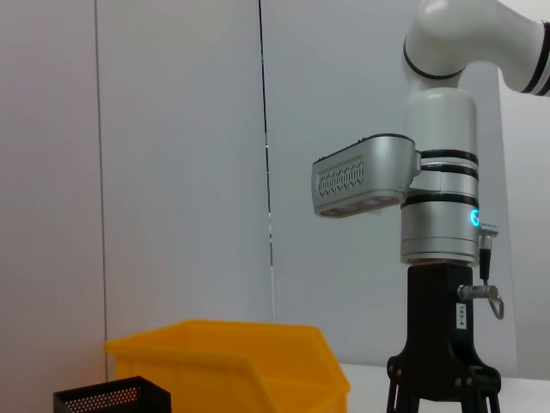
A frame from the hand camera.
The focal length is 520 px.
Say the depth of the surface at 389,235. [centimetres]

Its depth is about 86.2 cm.

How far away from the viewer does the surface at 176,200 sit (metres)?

I'd say 0.732 m.

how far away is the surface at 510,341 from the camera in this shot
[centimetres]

About 77.2 cm from the camera.

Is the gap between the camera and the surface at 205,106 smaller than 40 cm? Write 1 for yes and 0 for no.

0

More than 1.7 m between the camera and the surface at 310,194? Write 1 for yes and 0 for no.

0

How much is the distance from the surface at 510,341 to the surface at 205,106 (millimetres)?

It comes to 575 mm.

